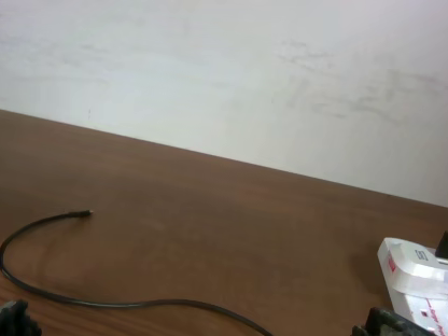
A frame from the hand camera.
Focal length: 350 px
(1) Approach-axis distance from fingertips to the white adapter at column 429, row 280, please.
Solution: 190 millimetres.
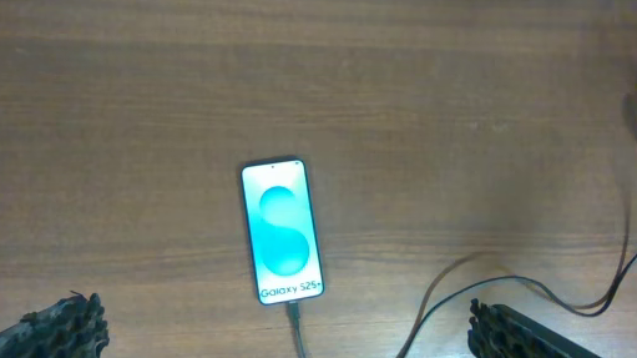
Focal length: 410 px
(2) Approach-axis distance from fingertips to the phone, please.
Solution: 306 millimetres.
